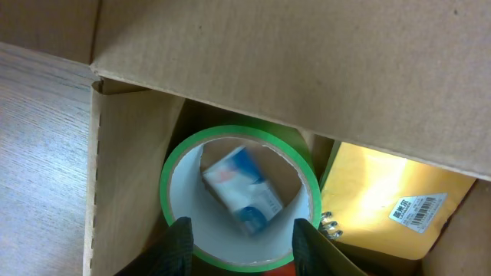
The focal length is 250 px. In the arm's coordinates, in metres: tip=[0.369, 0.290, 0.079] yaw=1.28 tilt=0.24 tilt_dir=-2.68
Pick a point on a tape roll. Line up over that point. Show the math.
Tape roll: at (239, 253)
Spot straight below the gripper: (263, 157)
Error right in the image ≈ -0.010 m
Error up in the image ≈ -0.049 m
Image right, in the arm's axes = (cos(yaw), sin(yaw)) = (cos(1.28), sin(1.28)) = (0.287, 0.958)
Image up, in the arm's axes = (-sin(yaw), cos(yaw)) = (-0.958, 0.287)
Move = error right * image right + error up * image up = -0.010 * (0.287, 0.958) + (-0.049) * (-0.958, 0.287) = (0.044, -0.024) m
Target = tip + move = (0.369, 0.290) + (0.044, -0.024) = (0.413, 0.266) m
Length of the move = sqrt(0.044^2 + (-0.024)^2) = 0.050 m
Lined up before moving (within 0.02 m)? 0.050 >= 0.02, so no
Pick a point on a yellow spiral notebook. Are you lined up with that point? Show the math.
Yellow spiral notebook: at (393, 196)
Spot straight below the gripper: (263, 157)
Error right in the image ≈ 0.079 m
Error up in the image ≈ -0.013 m
Image right, in the arm's axes = (cos(yaw), sin(yaw)) = (cos(1.28), sin(1.28)) = (0.287, 0.958)
Image up, in the arm's axes = (-sin(yaw), cos(yaw)) = (-0.958, 0.287)
Move = error right * image right + error up * image up = 0.079 * (0.287, 0.958) + (-0.013) * (-0.958, 0.287) = (0.035, 0.072) m
Target = tip + move = (0.369, 0.290) + (0.035, 0.072) = (0.404, 0.362) m
Length of the move = sqrt(0.035^2 + 0.072^2) = 0.080 m
Lined up (within 0.02 m)? 0.080 >= 0.02, so no
